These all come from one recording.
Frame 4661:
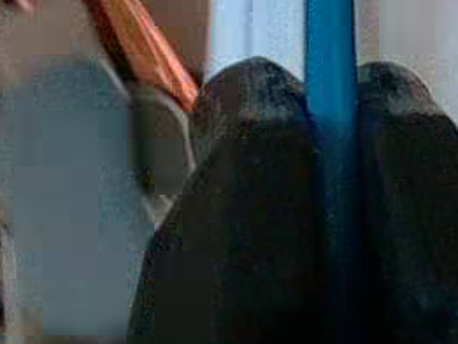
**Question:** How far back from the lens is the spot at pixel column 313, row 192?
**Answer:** Roughly 68 mm.

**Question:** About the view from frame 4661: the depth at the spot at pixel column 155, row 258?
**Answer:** Roughly 69 mm.

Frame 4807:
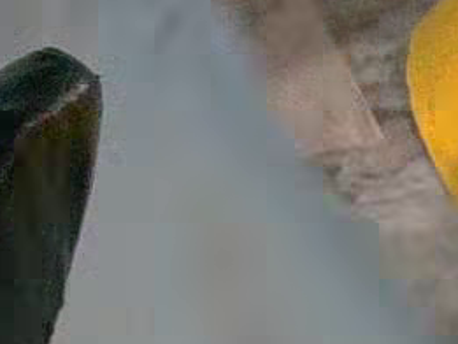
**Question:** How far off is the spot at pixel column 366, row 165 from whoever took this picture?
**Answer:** Roughly 1033 mm.

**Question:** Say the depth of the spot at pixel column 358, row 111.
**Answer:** Roughly 1081 mm.

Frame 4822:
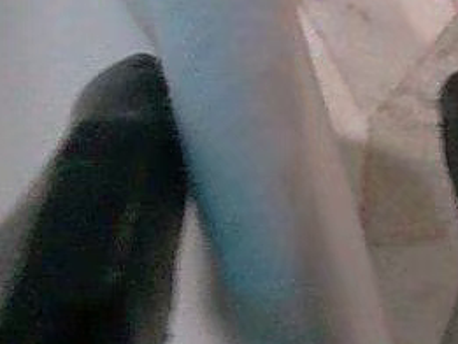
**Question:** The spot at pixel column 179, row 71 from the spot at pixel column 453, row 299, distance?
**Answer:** Roughly 793 mm.

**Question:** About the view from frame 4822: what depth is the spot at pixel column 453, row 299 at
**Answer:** Roughly 811 mm.

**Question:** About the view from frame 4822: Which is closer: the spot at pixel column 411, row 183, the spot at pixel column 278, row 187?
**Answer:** The spot at pixel column 278, row 187.

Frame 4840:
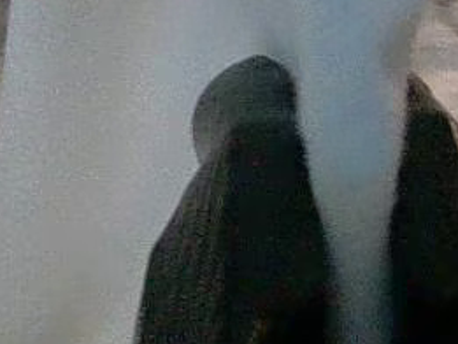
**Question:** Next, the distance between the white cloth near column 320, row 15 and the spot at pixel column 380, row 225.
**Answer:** Roughly 20 mm.

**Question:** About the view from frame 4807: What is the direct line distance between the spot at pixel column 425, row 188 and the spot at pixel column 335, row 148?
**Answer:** Roughly 144 mm.

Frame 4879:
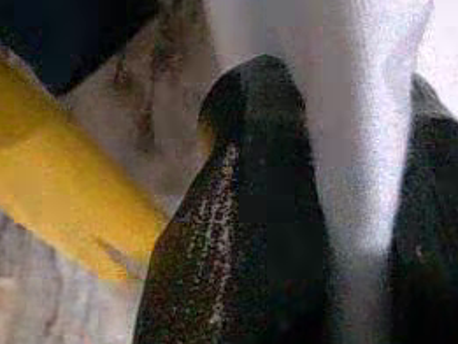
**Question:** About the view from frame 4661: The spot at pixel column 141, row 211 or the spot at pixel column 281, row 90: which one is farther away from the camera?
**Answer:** The spot at pixel column 141, row 211.

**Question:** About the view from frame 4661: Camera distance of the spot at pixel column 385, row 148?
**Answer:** Roughly 71 mm.

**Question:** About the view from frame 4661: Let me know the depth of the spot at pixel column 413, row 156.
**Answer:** Roughly 70 mm.

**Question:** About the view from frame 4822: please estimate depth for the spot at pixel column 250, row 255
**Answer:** Roughly 80 mm.

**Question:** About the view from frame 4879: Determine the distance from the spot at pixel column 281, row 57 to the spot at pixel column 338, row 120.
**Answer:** Roughly 15 mm.

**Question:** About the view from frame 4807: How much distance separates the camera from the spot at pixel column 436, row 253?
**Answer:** Roughly 986 mm.

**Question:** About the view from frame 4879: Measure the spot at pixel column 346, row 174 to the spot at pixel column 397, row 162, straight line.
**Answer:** Roughly 5 mm.

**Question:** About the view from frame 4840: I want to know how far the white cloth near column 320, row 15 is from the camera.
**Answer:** Roughly 65 mm.

